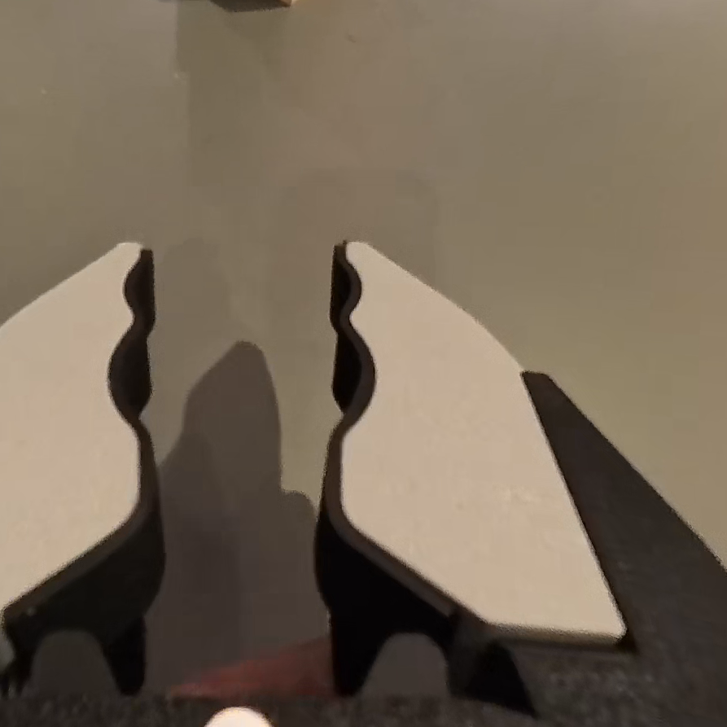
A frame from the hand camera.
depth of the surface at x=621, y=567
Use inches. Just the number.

3.0

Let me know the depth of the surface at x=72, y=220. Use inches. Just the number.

6.8

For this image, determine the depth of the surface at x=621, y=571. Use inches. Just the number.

2.9

